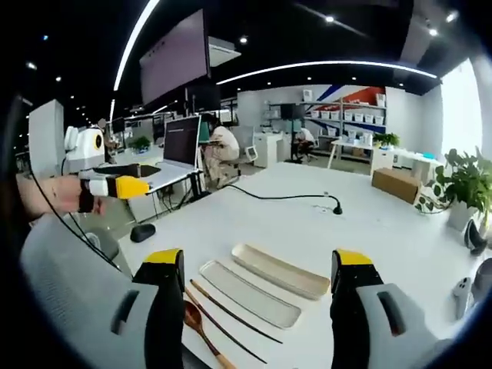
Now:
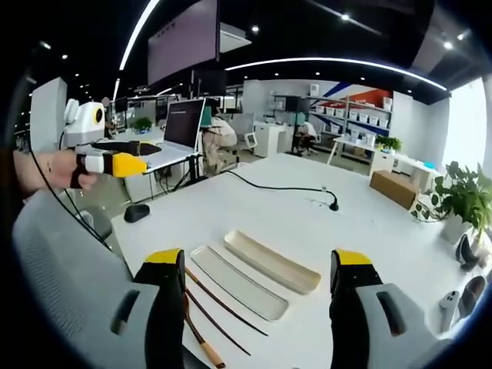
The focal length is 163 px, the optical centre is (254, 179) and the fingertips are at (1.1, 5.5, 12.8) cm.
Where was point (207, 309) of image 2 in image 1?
[220, 322]
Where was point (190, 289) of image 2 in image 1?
[202, 304]
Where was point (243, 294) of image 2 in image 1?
[254, 304]
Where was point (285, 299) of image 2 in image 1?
[297, 306]
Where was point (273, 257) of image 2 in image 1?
[282, 266]
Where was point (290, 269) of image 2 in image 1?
[299, 277]
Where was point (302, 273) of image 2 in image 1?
[312, 279]
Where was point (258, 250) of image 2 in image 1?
[267, 261]
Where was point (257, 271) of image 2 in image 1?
[268, 282]
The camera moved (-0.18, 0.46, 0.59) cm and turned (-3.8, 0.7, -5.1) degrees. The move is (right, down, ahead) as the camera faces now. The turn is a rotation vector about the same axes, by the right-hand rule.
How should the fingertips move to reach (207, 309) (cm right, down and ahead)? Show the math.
Same point in image 1: (220, 322)
Lens distortion: too large to triangulate
Depth by eye ≈ 21.3 cm
Right of the camera ≈ -8.5 cm
Down from the camera ≈ 23.4 cm
From the fingertips = (right, down, depth) − fingertips = (-8.5, 23.4, 21.3) − (1.1, 5.5, 12.8) = (-9.6, 17.9, 8.5) cm
If I closed now, would that point be between the fingertips? no
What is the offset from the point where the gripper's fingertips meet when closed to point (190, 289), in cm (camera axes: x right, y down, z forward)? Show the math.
Same point in image 1: (202, 304)
Lens distortion: too large to triangulate
Depth by eye ≈ 24.7 cm
Right of the camera ≈ -12.6 cm
Down from the camera ≈ 21.6 cm
From the fingertips = (right, down, depth) − fingertips = (-12.6, 21.6, 24.7) − (1.1, 5.5, 12.8) = (-13.7, 16.1, 11.9) cm
If I closed now, would that point be between the fingertips? no
